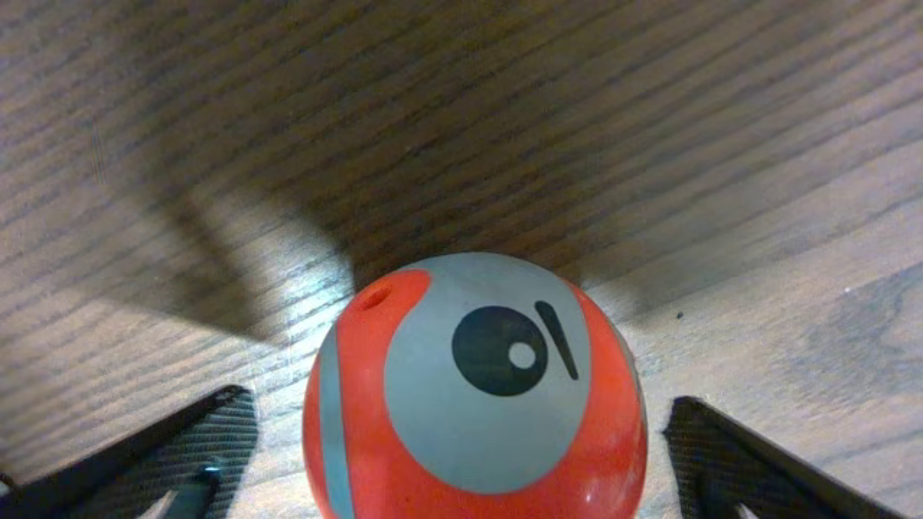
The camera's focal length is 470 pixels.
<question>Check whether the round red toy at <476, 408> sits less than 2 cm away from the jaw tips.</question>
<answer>No</answer>
